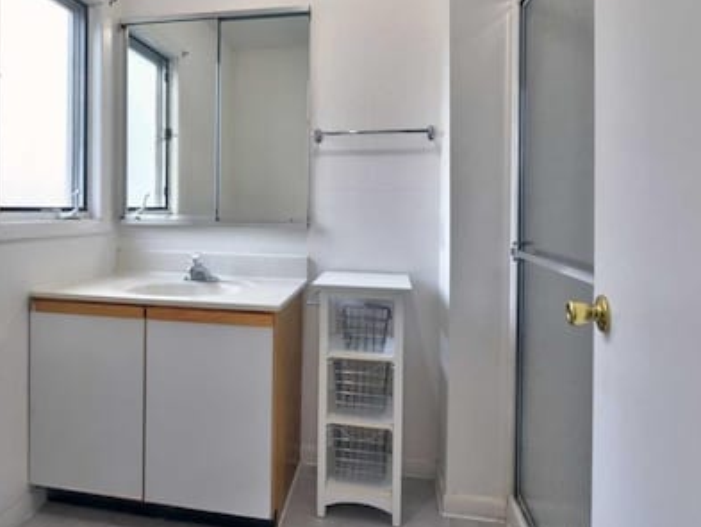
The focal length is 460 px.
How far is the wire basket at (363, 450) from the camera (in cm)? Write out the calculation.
Opposite edges: (327, 454), (391, 454)
Physical span ~ 26.6 cm
Span in the image = 391 - 327 = 64 px
Distance = focal length * physical span / span in the image = 460 * 26.6 / 64 = 191.2 cm
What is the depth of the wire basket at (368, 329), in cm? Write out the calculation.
Opposite edges: (337, 326), (391, 326)
Physical span ~ 22.3 cm
Span in the image = 391 - 337 = 54 px
Distance = focal length * physical span / span in the image = 460 * 22.3 / 54 = 190.0 cm
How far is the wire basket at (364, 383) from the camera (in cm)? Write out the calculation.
Opposite edges: (329, 386), (393, 386)
Physical span ~ 26.7 cm
Span in the image = 393 - 329 = 64 px
Distance = focal length * physical span / span in the image = 460 * 26.7 / 64 = 191.9 cm
